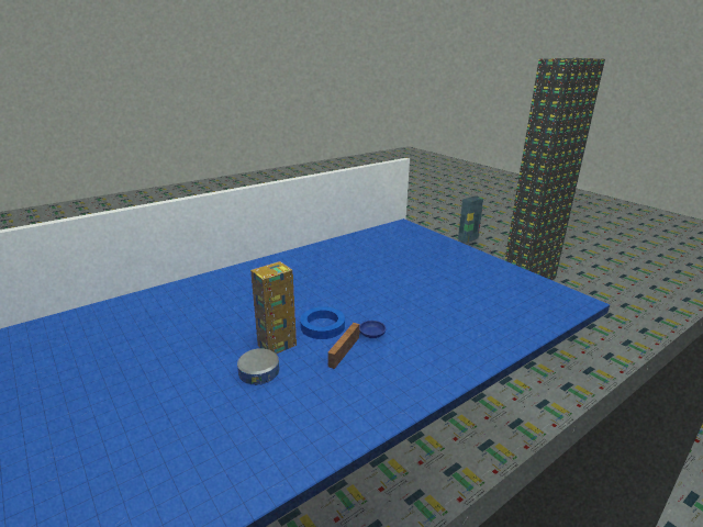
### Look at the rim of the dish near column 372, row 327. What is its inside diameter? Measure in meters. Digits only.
0.059

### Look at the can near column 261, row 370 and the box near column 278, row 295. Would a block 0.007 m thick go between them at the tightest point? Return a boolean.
true

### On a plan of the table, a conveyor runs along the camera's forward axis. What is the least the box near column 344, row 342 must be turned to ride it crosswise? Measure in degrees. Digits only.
65

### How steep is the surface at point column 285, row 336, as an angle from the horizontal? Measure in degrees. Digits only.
90

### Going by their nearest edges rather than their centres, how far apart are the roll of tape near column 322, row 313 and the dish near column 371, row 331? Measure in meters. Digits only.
0.038

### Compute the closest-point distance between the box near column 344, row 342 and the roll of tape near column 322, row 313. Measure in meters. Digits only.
0.031

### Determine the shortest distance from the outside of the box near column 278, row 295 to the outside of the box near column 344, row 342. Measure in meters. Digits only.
0.102

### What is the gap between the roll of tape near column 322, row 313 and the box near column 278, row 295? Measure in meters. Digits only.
0.039

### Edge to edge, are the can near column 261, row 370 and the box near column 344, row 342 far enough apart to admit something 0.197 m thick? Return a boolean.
false

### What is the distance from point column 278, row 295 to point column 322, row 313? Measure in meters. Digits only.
0.210

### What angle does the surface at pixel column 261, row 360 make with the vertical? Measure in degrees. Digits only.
90

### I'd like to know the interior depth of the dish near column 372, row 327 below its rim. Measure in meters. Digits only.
0.013

